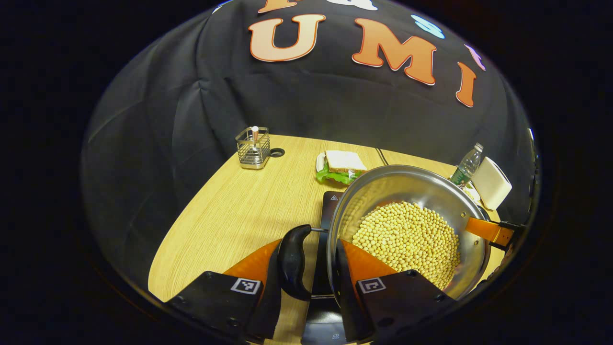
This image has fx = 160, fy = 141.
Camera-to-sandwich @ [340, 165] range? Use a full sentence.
The camera is separated from the sandwich @ [340, 165] by 386 millimeters.

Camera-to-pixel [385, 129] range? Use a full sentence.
The camera is separated from pixel [385, 129] by 528 millimeters.

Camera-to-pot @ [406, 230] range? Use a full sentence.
The camera is separated from the pot @ [406, 230] by 164 millimeters.

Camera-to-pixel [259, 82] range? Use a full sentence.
The camera is separated from pixel [259, 82] by 496 millimeters.

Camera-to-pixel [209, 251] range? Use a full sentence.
The camera is separated from pixel [209, 251] by 210 millimeters.

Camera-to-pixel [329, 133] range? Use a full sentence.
The camera is separated from pixel [329, 133] by 602 millimeters.

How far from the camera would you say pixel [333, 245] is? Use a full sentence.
Pixel [333, 245] sits 108 millimeters from the camera.

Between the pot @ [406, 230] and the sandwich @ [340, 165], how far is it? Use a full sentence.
The sandwich @ [340, 165] and the pot @ [406, 230] are 254 millimeters apart.

